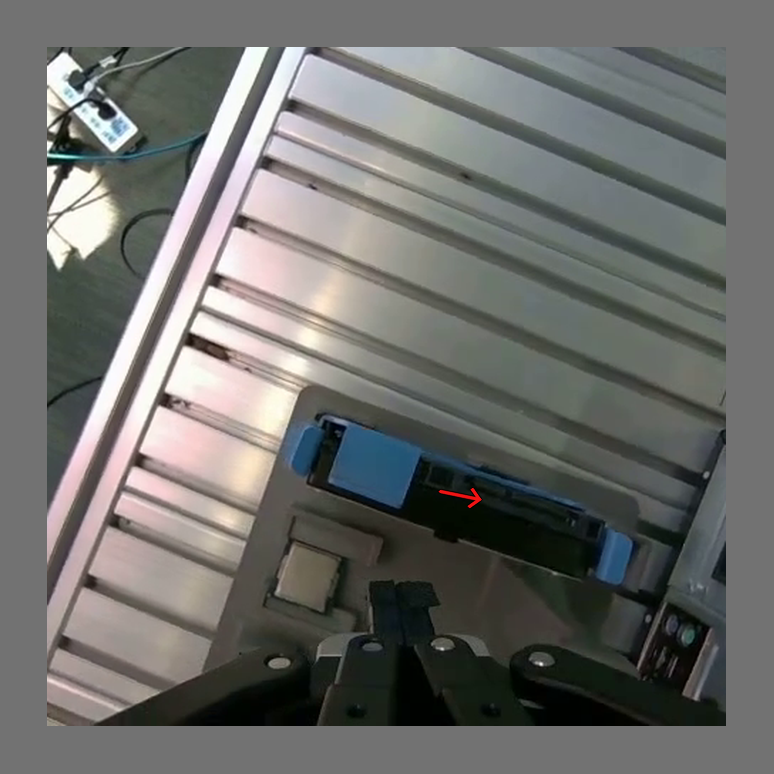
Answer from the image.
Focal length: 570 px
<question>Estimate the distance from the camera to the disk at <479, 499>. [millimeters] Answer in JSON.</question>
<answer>{"estimate_mm": 191}</answer>
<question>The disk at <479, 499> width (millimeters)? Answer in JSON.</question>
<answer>{"estimate_mm": 25}</answer>
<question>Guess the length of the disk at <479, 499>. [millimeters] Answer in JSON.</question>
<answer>{"estimate_mm": 112}</answer>
